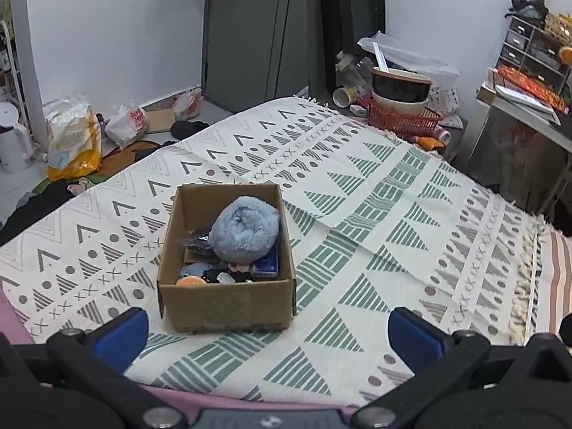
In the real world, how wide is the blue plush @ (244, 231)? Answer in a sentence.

The blue plush @ (244, 231) is roughly 7.8cm across.

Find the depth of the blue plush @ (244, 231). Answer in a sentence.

The blue plush @ (244, 231) sits 46.7cm from the camera.

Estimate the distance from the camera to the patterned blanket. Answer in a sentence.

The patterned blanket appears at a camera distance of 61.8cm.

